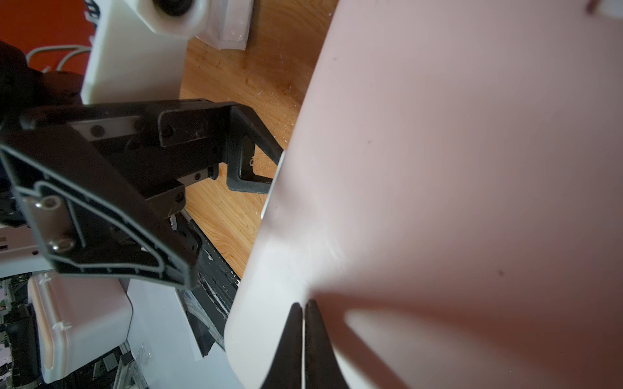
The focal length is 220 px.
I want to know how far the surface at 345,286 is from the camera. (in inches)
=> It's 3.4 inches away.
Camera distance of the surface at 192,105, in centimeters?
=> It's 14.9 centimeters away.
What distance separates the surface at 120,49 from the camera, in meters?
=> 0.111 meters, roughly.
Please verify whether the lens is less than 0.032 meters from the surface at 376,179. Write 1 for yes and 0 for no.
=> 0
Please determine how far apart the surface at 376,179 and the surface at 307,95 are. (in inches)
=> Best guess: 1.7 inches.
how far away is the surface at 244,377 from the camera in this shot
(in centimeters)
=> The surface at 244,377 sits about 12.5 centimeters away.
